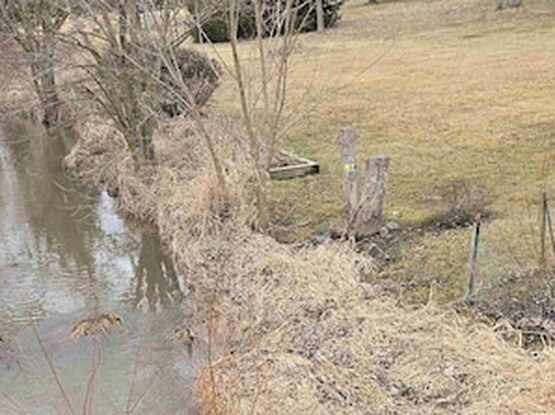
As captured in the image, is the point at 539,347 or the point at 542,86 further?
the point at 542,86

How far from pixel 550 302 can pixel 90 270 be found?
5387 mm

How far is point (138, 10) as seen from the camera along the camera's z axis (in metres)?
9.61

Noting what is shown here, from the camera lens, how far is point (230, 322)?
7.10m

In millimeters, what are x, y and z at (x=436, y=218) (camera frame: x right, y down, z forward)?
(1796, 129, 9144)

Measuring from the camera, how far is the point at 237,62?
865cm

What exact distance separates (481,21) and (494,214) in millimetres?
19579

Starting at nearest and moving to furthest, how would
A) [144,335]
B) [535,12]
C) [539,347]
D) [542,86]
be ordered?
[539,347]
[144,335]
[542,86]
[535,12]

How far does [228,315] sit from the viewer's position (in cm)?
719

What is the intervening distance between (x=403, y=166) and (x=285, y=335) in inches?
218

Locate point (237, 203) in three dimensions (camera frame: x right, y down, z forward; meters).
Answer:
(-0.47, -0.03, 9.75)

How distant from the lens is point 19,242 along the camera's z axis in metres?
10.8

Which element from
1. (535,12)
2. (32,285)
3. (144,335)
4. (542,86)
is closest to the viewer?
(144,335)

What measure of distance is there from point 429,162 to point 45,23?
6182mm

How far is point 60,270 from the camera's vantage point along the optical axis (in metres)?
9.62

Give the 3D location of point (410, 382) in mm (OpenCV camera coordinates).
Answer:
(942, 1237, 5661)

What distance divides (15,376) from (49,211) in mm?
5628

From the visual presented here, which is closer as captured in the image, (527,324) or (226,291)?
(527,324)

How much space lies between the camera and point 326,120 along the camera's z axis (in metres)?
15.5

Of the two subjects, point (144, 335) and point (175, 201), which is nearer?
point (144, 335)

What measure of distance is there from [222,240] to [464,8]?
24060mm

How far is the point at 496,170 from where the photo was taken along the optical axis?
10890mm

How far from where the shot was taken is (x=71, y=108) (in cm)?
1670
